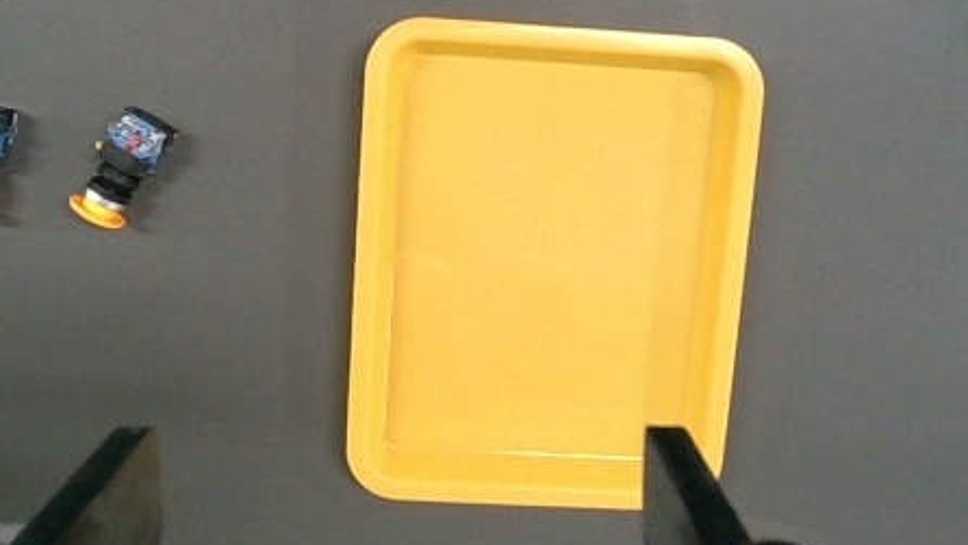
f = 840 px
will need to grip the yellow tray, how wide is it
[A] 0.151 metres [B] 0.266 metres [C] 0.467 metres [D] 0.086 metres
B

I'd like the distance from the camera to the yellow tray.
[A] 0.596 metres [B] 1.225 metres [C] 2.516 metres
A

